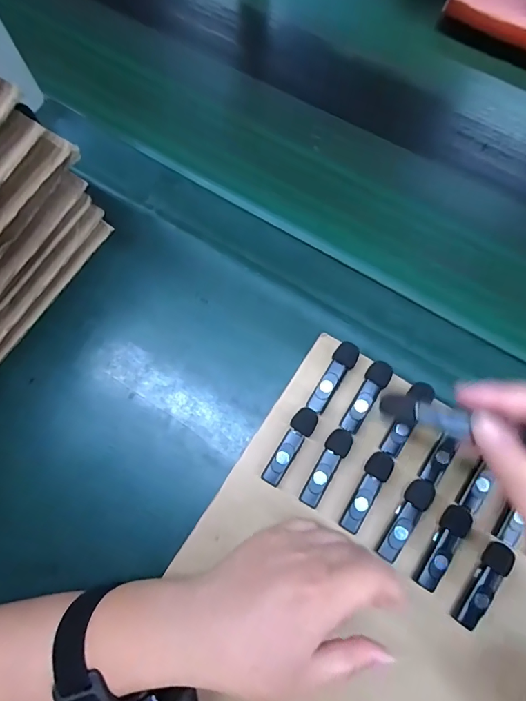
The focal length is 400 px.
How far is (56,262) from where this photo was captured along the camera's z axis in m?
0.355

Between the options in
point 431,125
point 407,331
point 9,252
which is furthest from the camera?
point 431,125

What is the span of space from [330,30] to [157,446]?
0.619 meters

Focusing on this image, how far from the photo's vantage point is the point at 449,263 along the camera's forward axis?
0.405 m

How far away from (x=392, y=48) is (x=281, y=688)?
0.714 metres

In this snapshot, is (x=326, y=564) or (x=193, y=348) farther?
(x=193, y=348)

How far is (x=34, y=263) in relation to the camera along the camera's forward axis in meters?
0.333

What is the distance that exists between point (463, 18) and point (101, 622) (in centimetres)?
65.9

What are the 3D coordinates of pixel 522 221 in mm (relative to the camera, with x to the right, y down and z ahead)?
(277, -137, 429)

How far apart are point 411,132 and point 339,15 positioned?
0.187 m

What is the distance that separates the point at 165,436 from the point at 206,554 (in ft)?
0.322

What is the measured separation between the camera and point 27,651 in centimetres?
25.1

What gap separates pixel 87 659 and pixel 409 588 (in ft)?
0.744

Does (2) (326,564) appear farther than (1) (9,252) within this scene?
No

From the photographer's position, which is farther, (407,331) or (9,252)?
(407,331)

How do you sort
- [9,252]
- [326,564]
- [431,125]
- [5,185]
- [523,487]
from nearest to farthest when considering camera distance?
[523,487] < [326,564] < [5,185] < [9,252] < [431,125]

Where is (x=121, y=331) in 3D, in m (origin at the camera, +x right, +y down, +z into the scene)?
(-0.129, -0.017, 0.365)

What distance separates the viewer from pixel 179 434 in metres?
0.338

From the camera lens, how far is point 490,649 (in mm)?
284

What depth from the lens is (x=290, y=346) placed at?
35.4 centimetres

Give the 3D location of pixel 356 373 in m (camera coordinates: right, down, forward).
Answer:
(0.078, 0.020, 0.336)

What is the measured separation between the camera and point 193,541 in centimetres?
31.1

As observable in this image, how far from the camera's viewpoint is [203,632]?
0.735 ft
